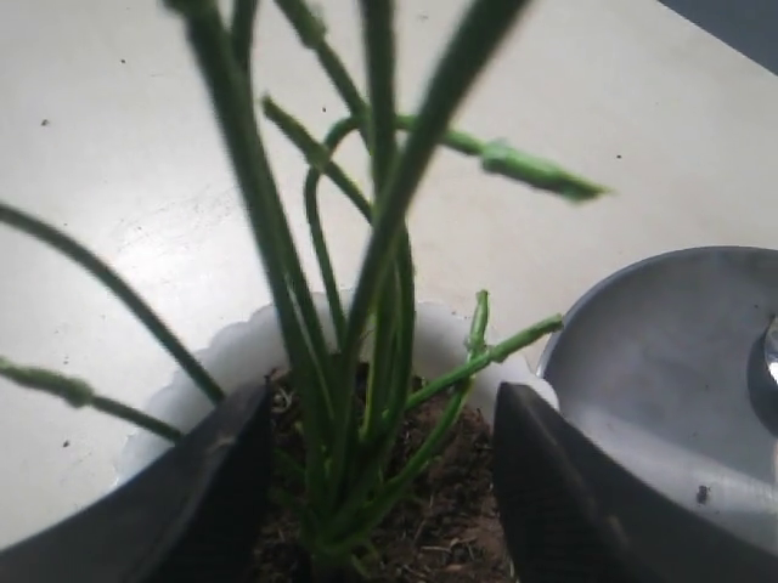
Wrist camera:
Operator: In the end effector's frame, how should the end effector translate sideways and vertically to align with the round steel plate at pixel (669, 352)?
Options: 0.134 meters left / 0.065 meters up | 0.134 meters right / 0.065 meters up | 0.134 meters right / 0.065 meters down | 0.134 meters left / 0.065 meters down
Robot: 0.134 meters right / 0.065 meters down
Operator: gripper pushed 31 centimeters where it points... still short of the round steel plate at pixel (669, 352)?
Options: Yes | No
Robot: No
